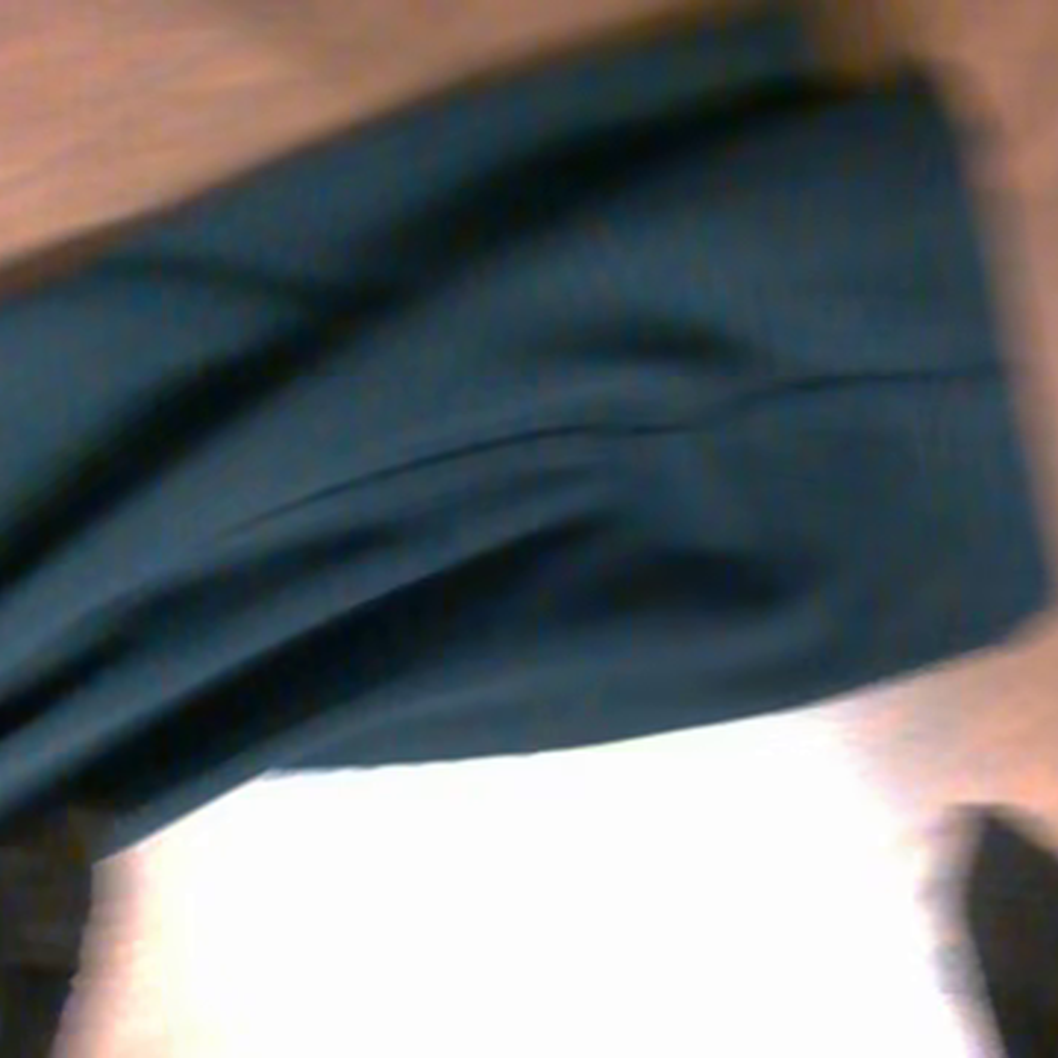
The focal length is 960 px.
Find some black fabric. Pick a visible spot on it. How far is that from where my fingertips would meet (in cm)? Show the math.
Where the fingertips would meet: at (527, 875), depth ≈ 9.5 cm
Black fabric: at (489, 454), depth ≈ 20.4 cm
Ahead = object depth - fingertip depth = 20.4 - 9.5 = 10.9 cm
Right of the fingertips ≈ -0.8 cm
Down from the fingertips ≈ -5.0 cm
Straight-line distance = sqrt(ahead^2 + right^2 + down^2) = sqrt(10.9^2 + (-0.8)^2 + (-5.0)^2) = 12.0 cm
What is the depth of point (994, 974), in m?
0.090
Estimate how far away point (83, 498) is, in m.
0.208
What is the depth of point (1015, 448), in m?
0.205
